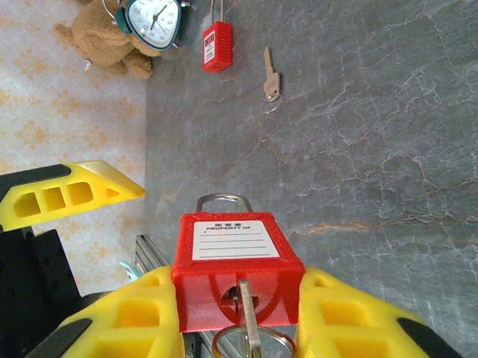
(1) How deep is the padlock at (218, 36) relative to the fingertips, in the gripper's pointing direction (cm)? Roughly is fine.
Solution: ~29 cm.
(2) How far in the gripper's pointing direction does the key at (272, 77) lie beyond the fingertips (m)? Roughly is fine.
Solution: ~0.21 m.
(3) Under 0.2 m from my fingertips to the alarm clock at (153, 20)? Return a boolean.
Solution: False
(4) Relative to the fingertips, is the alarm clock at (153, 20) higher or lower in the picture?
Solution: Higher.
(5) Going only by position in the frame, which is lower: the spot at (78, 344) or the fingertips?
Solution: The spot at (78, 344).
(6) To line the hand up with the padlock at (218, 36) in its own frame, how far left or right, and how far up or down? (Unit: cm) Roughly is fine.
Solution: Left 3 cm, up 7 cm.
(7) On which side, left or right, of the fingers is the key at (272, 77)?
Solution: Right.
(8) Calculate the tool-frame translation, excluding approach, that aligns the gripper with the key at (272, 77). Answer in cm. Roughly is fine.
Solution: Right 3 cm, up 4 cm.
